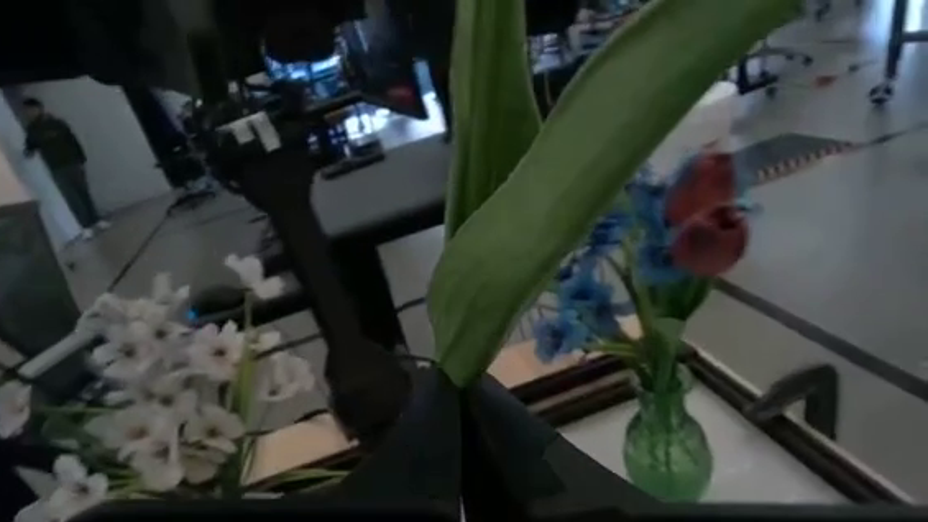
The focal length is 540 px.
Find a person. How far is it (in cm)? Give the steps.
Position in the image: (55, 148)
Edges: (48, 170), (81, 145)
Apparent span = √((81 − 48)² + (170 − 145)²) = 41 px
True span ≈ 34.6 cm
Distance = focal length × true span ÷ apparent span = 540 × 34.6 ÷ 41 = 455.7 cm
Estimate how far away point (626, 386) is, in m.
0.625
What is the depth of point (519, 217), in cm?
9.2
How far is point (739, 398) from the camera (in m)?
0.557
